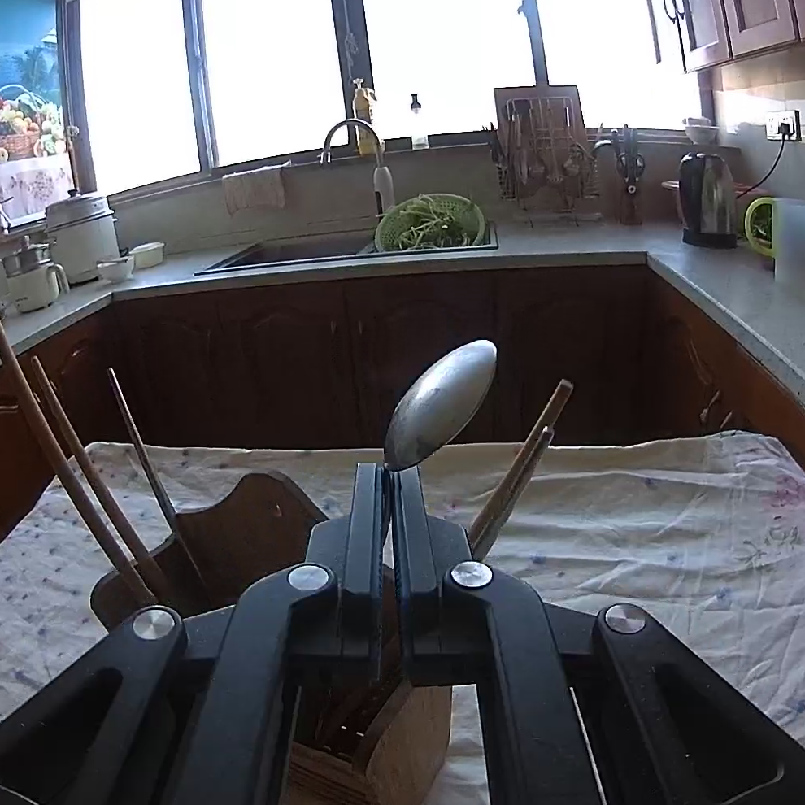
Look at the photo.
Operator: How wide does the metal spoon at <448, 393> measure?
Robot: 1.6 centimetres.
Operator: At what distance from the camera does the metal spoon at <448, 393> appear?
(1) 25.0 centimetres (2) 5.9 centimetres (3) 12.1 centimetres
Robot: (3) 12.1 centimetres
